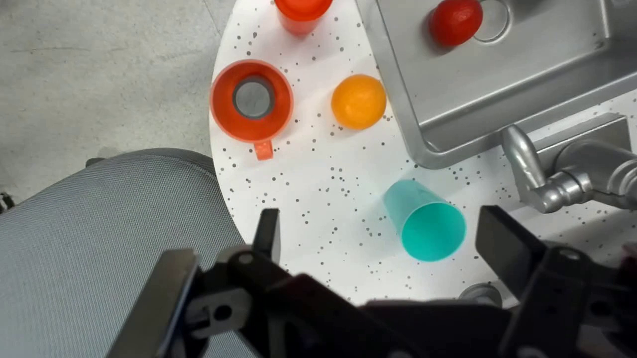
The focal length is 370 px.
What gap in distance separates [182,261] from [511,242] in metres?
0.109

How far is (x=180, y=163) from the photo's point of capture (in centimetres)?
41.4

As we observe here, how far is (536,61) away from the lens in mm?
363

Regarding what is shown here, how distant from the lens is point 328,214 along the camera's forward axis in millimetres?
332

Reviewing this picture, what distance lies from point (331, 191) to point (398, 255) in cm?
9.3

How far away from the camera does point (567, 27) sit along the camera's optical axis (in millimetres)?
355

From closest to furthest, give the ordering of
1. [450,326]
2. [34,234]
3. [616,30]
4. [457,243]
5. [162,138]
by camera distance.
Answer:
[450,326] < [457,243] < [616,30] < [34,234] < [162,138]

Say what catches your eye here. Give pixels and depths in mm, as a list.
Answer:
- orange ball-like fruit (358, 102): 265 mm
- orange cup (224, 112): 262 mm
- teal cup (433, 231): 277 mm

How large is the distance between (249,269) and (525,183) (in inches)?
10.58

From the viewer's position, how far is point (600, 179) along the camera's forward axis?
0.849 ft

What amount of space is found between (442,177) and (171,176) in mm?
288

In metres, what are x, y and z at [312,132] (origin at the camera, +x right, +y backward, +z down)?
(-0.004, -0.307, -0.039)

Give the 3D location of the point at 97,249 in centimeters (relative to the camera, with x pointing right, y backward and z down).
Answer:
(-25.7, -42.6, 8.2)

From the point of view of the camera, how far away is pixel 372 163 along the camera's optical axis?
0.318m

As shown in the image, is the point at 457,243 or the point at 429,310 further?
the point at 457,243

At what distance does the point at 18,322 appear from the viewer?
1.476ft

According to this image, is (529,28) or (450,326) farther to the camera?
(529,28)

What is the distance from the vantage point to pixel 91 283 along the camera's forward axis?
43.7 centimetres
